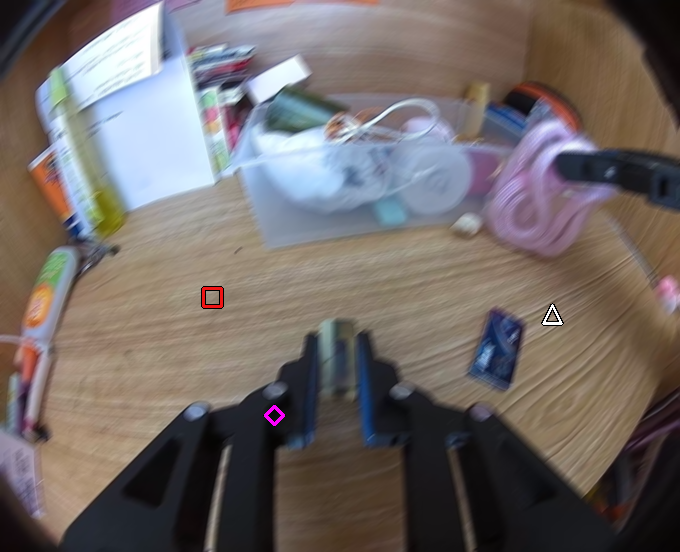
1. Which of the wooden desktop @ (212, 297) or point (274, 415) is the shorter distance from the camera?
point (274, 415)
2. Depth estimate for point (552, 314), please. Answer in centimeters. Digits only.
14.1
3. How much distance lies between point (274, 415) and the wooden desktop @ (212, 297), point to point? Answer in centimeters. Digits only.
11.2
